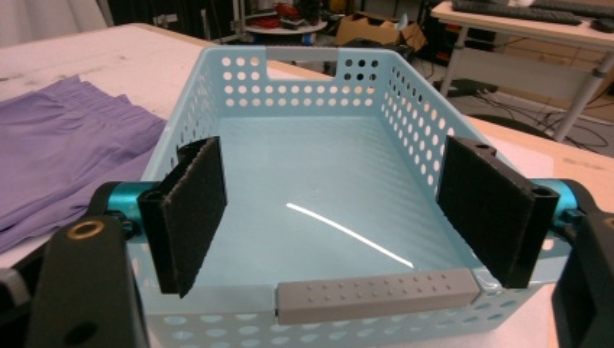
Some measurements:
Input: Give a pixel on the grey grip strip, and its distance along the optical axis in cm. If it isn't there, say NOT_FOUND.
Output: (x=375, y=296), 12.8 centimeters
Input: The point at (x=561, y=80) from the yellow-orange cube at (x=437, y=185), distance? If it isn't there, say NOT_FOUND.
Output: NOT_FOUND
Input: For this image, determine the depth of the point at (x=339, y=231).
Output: Approximately 25.0 centimeters.
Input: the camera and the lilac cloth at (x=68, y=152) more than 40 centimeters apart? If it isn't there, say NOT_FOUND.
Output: no
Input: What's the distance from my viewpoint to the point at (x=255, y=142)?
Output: I'd say 33.8 centimeters.
